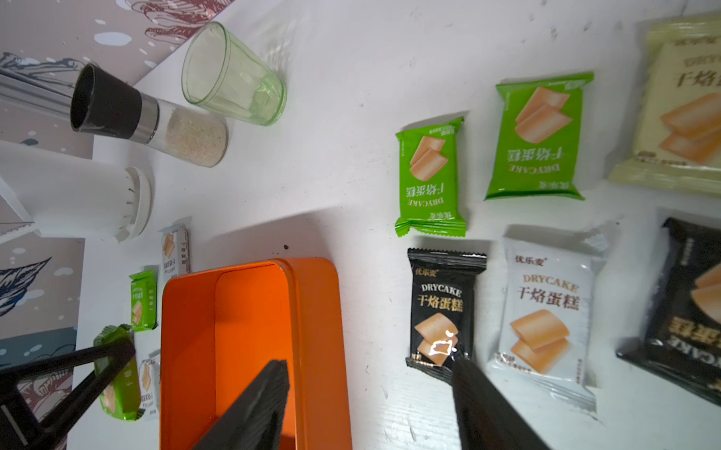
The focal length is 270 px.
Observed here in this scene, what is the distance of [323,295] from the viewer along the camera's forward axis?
222 millimetres

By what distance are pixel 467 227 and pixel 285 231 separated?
0.182 meters

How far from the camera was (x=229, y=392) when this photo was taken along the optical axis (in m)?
0.305

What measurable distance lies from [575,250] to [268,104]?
0.958 feet

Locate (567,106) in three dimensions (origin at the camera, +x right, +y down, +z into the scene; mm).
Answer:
(125, -67, 157)

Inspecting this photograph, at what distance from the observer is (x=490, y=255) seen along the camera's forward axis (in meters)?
0.185

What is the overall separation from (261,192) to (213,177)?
9.9cm

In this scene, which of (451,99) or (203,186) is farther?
(203,186)

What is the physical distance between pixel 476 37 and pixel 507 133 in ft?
0.278

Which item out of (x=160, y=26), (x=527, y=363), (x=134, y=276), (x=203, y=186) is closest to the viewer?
(x=527, y=363)

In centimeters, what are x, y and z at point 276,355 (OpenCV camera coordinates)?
(-8.4, 12.2, 27.4)

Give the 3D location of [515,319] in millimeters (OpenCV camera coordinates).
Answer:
(94, 53, 162)

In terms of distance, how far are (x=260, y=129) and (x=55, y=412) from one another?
0.272 meters

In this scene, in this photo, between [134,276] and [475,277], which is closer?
[475,277]

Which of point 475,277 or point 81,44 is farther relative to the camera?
point 81,44

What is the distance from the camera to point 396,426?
0.686ft

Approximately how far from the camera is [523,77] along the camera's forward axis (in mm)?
184

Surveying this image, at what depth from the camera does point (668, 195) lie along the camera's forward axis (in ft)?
0.470

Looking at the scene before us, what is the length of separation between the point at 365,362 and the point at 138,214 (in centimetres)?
42.3

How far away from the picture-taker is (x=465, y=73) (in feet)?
0.671

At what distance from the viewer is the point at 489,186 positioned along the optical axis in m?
0.189

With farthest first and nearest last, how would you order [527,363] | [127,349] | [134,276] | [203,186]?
[134,276], [203,186], [127,349], [527,363]

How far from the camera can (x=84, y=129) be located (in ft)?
0.825
